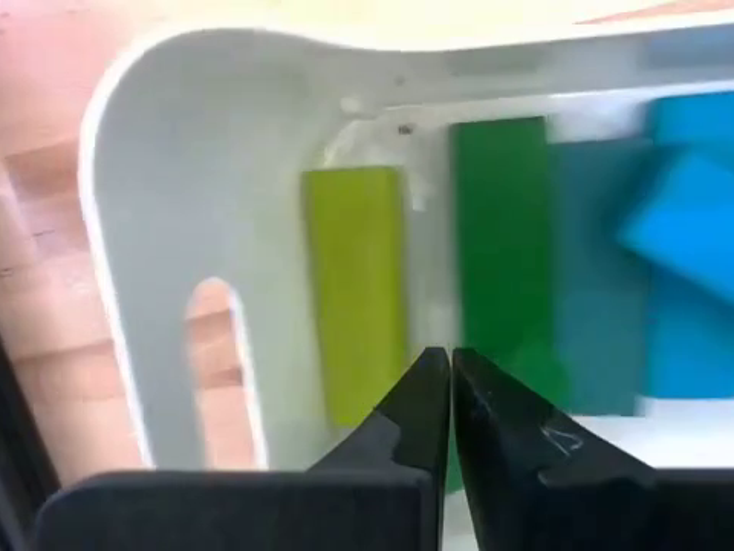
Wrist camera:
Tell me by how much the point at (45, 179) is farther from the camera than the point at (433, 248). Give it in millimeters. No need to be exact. 32 millimeters
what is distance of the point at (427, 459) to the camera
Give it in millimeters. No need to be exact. 60 millimeters
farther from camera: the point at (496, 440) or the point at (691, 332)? the point at (691, 332)
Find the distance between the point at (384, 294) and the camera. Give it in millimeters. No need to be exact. 137 millimeters
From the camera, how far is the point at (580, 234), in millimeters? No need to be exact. 123 millimeters
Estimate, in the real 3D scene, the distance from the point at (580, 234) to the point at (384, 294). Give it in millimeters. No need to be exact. 54 millimeters
